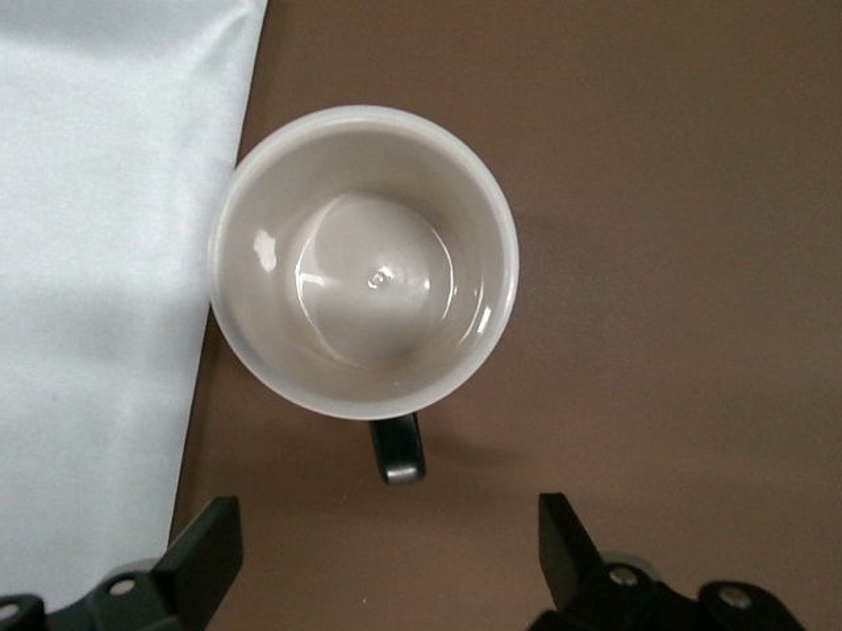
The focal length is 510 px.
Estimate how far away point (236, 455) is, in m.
0.235
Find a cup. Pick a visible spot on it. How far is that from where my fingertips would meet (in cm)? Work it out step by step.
Where the fingertips would meet: at (390, 502), depth ≈ 16.4 cm
Cup: at (363, 243), depth ≈ 23.7 cm
Ahead = object depth − fingertip depth = 23.7 − 16.4 = 7.3 cm
Right of the fingertips ≈ -1.7 cm
Down from the fingertips ≈ -9.4 cm
Straight-line distance = √(ahead² + right² + down²) = √(7.3² + (-1.7)² + (-9.4)²) = 12.0 cm
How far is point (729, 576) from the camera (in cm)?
24.6
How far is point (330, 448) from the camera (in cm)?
23.7
